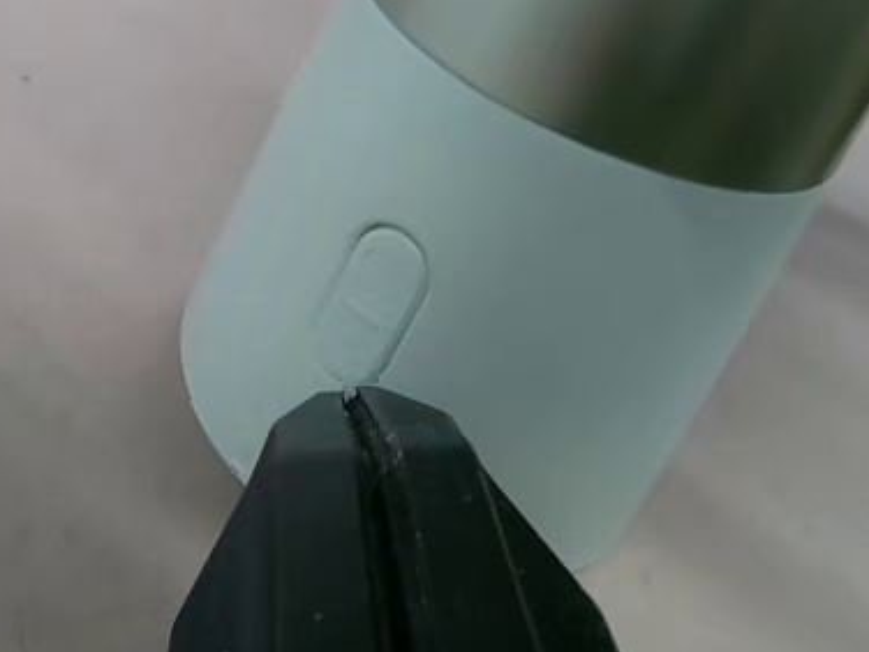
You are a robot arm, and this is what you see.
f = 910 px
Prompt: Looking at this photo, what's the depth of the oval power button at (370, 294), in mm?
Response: 104 millimeters.

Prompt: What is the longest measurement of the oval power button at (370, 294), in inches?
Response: 0.8 inches.

